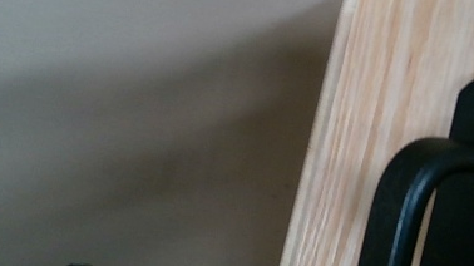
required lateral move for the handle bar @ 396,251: Right.
